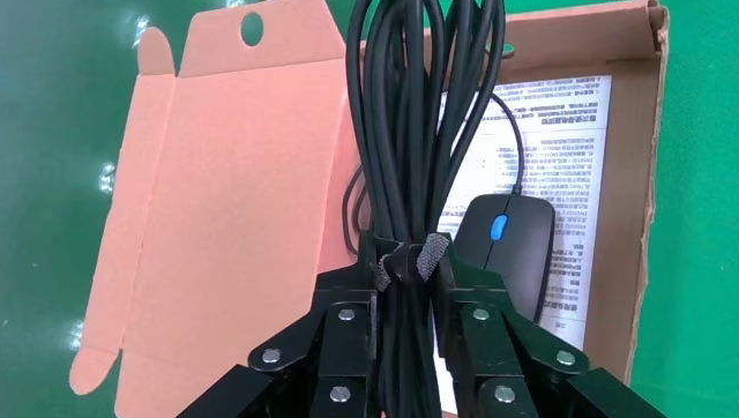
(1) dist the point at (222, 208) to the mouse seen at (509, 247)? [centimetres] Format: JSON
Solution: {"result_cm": 23.3}
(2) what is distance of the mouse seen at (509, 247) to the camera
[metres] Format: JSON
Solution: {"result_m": 0.278}
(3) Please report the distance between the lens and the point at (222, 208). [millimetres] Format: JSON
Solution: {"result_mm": 404}
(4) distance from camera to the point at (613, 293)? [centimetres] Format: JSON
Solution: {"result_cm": 25.9}
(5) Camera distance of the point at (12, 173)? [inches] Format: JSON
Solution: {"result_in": 26.0}
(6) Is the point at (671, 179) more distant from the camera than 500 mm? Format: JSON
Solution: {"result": false}
